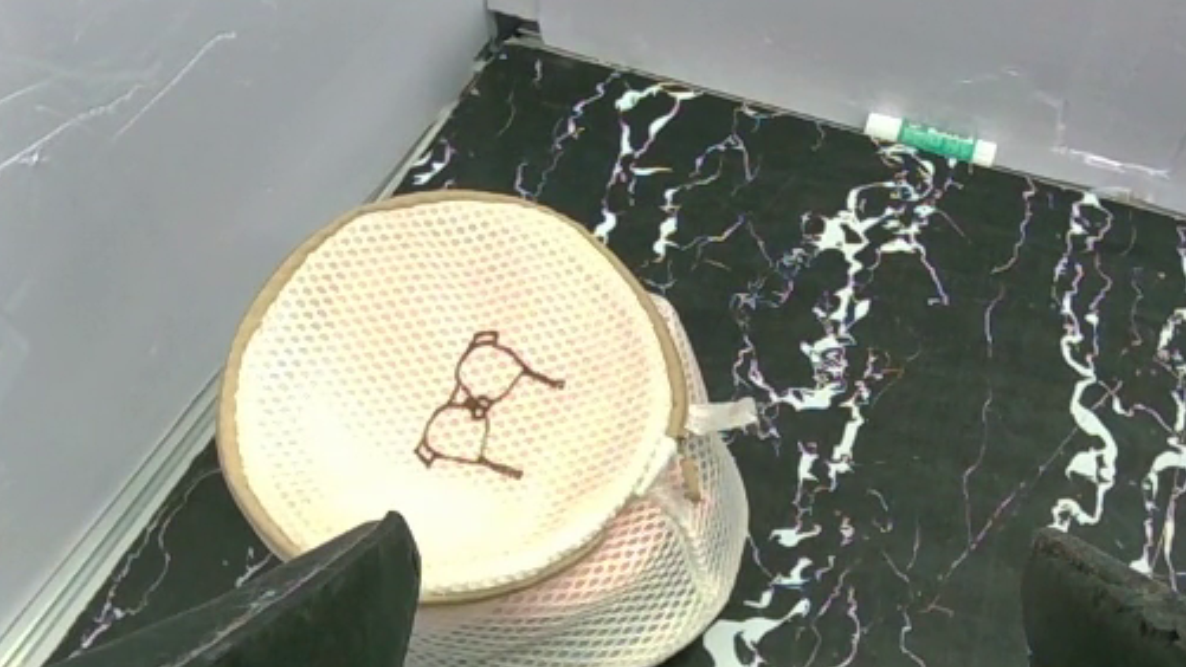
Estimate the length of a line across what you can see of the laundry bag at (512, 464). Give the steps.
True size ≈ 20.5 cm
Edges: (287, 263), (700, 631)
Size in the image = √((700 − 287)² + (631 − 263)²) = 553 px
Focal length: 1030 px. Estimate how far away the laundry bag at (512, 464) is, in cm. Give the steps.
Distance from the camera = focal length × true size ÷ size in the image = 1030 × 20.5 ÷ 553 = 38.2 cm
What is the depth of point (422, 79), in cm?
62.5
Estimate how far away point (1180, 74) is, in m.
0.568
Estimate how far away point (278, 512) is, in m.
0.335
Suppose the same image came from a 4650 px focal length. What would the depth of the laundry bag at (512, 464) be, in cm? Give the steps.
Distance from the camera = focal length × true size ÷ size in the image = 4650 × 20.5 ÷ 553 = 172.4 cm
